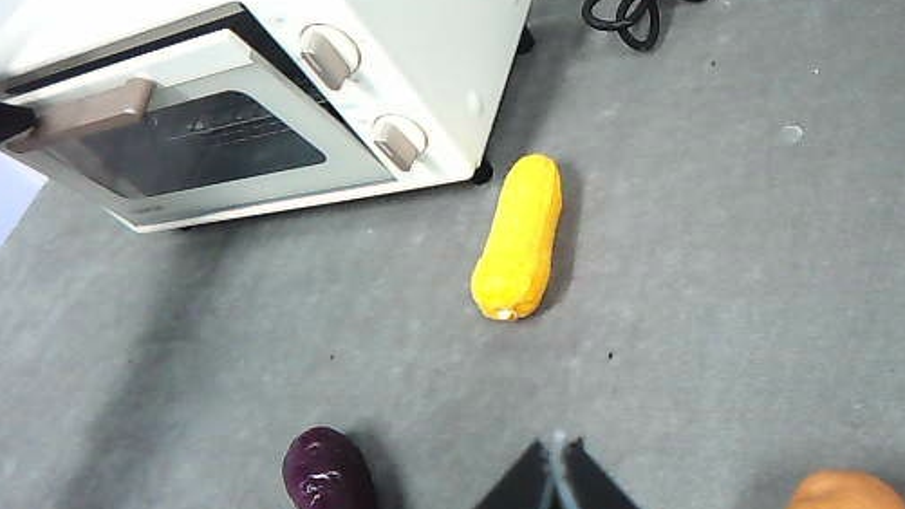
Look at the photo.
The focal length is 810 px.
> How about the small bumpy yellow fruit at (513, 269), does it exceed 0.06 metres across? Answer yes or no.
no
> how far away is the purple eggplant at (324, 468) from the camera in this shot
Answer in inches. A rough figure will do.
18 inches
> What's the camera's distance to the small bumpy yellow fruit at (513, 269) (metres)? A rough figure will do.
0.49 metres
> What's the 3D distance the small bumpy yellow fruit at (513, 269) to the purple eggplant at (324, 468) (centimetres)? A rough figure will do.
16 centimetres
